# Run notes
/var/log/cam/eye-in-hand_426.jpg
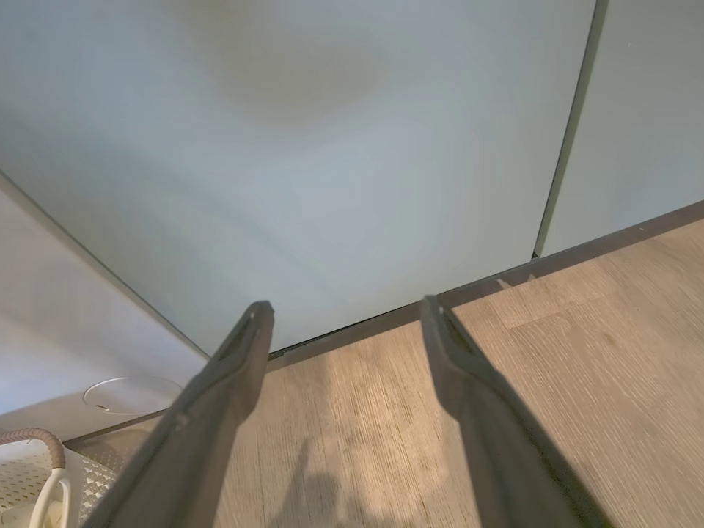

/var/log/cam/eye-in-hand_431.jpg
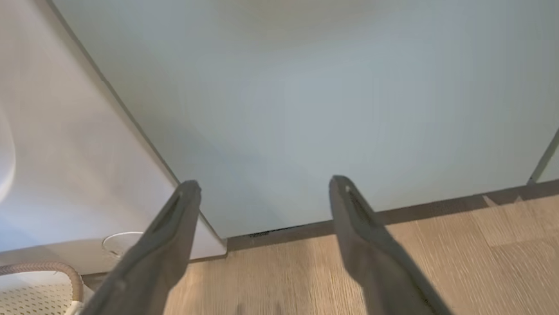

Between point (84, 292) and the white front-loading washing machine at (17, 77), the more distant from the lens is point (84, 292).
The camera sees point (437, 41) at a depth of 0.245 m.
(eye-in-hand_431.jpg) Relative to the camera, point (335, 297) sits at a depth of 0.455 m.
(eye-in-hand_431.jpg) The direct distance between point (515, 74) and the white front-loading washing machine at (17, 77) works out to 0.418 m.
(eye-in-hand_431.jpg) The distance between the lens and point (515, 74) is 0.276 m.
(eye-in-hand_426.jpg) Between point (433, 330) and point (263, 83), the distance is 0.196 m.
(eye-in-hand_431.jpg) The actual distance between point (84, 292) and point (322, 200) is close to 0.318 m.
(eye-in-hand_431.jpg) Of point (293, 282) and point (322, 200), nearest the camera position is point (322, 200).
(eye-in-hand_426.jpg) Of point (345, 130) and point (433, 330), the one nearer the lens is point (433, 330).
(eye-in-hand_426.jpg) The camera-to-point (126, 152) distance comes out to 0.228 m.
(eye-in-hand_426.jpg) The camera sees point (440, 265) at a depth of 0.411 m.
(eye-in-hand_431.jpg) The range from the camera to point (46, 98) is 0.251 m.
